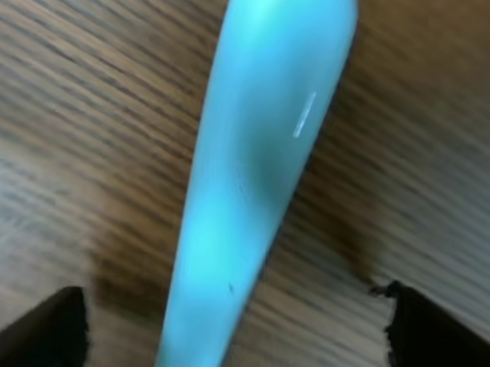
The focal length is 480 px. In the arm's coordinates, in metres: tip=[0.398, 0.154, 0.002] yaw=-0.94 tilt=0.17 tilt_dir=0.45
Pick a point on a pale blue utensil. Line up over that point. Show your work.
Pale blue utensil: at (289, 24)
Going straight down, the gripper lands at: (238, 292)
Gap right in the image ~ 0.009 m
Gap up in the image ~ 0.055 m
Image right, in the arm's axes = (cos(yaw), sin(yaw)) = (cos(-0.94), sin(-0.94)) = (0.590, -0.808)
Image up, in the arm's axes = (-sin(yaw), cos(yaw)) = (0.808, 0.590)
Move = gap right * image right + gap up * image up = 0.009 * (0.590, -0.808) + 0.055 * (0.808, 0.590) = (0.050, 0.025) m
Target = tip + move = (0.398, 0.154) + (0.050, 0.025) = (0.448, 0.179) m
Distance to move = sqrt(0.050**2 + 0.025**2) = 0.056 m
Already lined up (within 0.02 m)? 0.056 >= 0.02, so no
